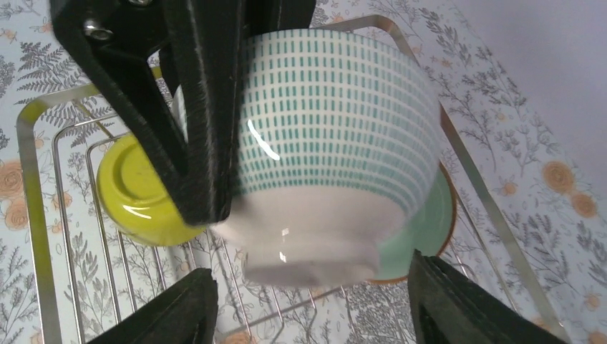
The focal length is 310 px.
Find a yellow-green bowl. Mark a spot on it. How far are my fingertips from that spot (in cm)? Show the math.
Where the fingertips would meet: pixel (311, 284), depth ≈ 9.5 cm
Yellow-green bowl: pixel (137, 203), depth ≈ 23.9 cm
Forward = object depth − fingertip depth = 23.9 − 9.5 = 14.4 cm
Right of the fingertips ≈ -13.3 cm
Down from the fingertips ≈ -1.1 cm
Total distance = √(forward² + right² + down²) = √(14.4² + (-13.3)² + (-1.1)²) = 19.6 cm
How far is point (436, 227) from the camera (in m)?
0.235
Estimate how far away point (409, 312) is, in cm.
30.4
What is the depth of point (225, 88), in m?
0.077
